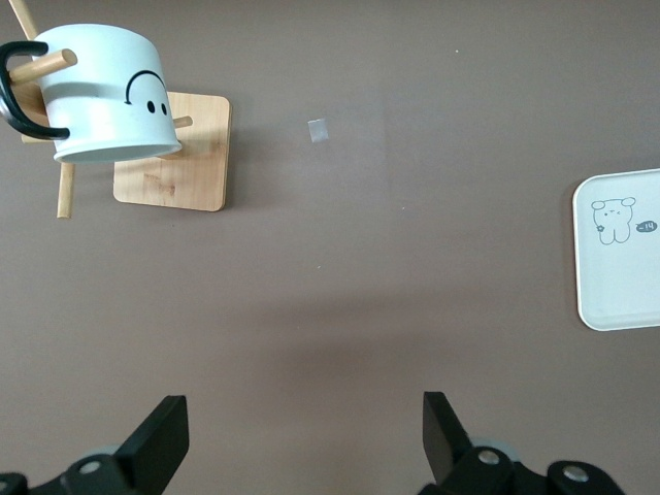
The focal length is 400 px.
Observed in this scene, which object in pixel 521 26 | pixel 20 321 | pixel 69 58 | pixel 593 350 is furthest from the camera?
pixel 20 321

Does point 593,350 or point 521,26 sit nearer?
point 521,26

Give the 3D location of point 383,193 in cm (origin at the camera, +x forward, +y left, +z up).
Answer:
(56.4, -7.0, 8.3)

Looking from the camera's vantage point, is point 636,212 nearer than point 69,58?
No

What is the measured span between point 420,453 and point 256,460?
9.91 inches

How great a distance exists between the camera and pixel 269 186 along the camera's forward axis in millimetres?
571

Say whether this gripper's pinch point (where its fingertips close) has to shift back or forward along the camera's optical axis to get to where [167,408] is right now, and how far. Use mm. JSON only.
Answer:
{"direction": "back", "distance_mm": 27}

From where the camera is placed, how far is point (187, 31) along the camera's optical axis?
1.815ft

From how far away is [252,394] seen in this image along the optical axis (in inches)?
23.77

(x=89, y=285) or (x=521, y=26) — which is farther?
(x=89, y=285)

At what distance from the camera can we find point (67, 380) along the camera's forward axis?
616 mm

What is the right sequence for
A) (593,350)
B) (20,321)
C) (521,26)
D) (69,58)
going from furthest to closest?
(20,321), (593,350), (521,26), (69,58)

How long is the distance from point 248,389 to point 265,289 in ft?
0.52

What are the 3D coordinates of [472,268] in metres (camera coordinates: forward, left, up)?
(0.569, -0.199, -0.024)

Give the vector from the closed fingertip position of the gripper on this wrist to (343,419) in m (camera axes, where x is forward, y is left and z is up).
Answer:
(0.437, -0.026, -0.190)

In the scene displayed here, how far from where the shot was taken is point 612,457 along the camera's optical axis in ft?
1.93

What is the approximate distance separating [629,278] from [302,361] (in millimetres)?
480

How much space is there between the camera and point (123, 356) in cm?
60.8

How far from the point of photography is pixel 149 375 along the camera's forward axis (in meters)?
0.61

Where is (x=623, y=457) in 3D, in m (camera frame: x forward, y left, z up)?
(0.586, -0.428, -0.304)

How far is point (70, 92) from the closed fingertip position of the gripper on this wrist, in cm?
27.5

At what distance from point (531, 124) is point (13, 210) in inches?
29.93

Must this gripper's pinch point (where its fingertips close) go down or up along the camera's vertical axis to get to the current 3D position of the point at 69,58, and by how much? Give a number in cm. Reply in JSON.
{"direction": "up", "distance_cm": 17.9}

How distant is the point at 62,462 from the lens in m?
0.63

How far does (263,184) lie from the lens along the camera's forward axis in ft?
1.87

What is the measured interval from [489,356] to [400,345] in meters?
0.13

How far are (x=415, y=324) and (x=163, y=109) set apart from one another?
42.6cm
